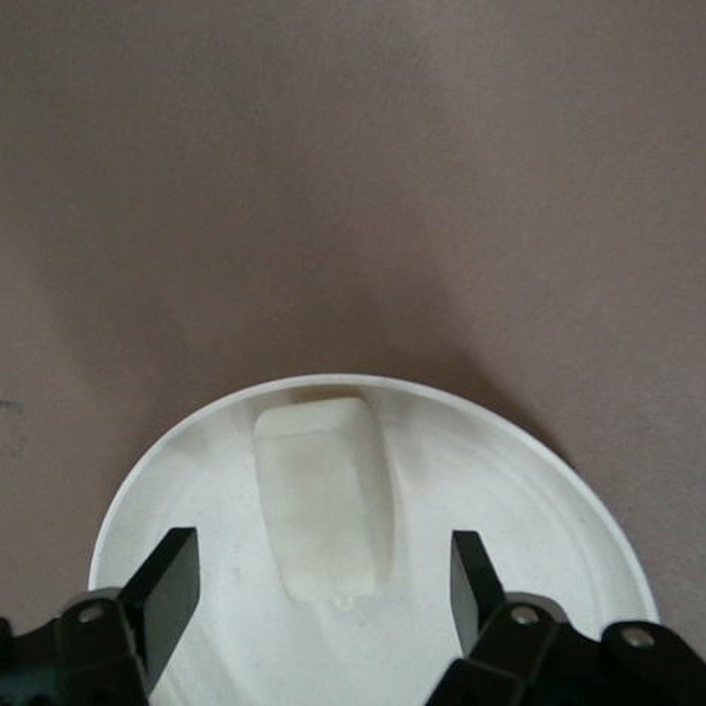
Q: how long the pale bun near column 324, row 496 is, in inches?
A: 2.5 inches.
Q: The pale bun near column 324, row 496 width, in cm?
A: 4.4 centimeters.
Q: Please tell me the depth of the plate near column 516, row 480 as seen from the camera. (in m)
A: 0.187 meters.
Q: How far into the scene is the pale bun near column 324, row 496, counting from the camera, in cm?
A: 17.2 centimeters.
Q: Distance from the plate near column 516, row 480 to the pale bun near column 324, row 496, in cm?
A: 6.4 centimeters.
